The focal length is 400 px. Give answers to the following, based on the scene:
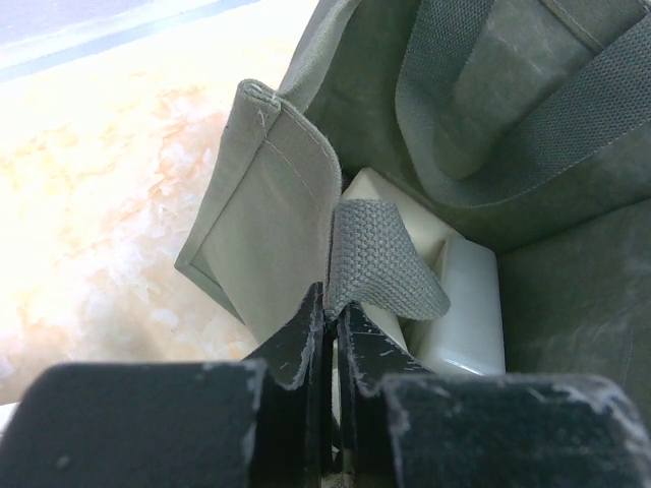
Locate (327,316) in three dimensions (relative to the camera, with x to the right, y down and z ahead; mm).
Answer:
(-1, 21, 114)

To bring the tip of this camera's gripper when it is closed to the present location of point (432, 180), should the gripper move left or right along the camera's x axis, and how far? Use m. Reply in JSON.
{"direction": "right", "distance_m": 0.080}

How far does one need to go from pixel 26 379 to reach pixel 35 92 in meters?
0.280

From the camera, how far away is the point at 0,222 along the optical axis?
353 mm

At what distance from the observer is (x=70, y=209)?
0.370m

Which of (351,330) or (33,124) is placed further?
(33,124)

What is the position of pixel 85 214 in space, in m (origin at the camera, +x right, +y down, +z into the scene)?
(-0.232, -0.029, 0.373)

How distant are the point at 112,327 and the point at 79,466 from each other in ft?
1.209

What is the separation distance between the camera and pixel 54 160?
1.249 ft

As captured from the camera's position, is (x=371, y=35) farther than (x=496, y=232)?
No

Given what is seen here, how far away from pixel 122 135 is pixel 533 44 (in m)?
0.377

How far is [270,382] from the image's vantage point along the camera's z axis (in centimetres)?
3.9

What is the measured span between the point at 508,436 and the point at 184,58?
1.680 ft

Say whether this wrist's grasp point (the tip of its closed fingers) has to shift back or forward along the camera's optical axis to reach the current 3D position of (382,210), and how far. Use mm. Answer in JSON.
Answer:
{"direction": "back", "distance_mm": 25}

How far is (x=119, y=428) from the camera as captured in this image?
0.031m

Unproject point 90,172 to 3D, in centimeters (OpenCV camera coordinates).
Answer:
(-23.6, -7.1, 38.6)

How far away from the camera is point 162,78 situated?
1.432 feet

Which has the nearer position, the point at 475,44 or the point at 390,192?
the point at 475,44

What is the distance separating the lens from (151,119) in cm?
41.8

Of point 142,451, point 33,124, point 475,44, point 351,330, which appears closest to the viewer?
point 142,451

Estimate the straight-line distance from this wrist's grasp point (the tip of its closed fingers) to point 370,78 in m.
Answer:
0.208

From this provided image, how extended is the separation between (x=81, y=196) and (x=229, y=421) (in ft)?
1.375

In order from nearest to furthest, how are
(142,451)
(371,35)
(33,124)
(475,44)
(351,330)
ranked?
1. (142,451)
2. (351,330)
3. (475,44)
4. (371,35)
5. (33,124)

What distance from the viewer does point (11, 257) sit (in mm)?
346

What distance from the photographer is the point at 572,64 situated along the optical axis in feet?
0.679

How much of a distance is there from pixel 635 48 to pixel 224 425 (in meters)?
0.235

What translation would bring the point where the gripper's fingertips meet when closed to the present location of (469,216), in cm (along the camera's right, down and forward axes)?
(11.5, -4.3, 18.1)
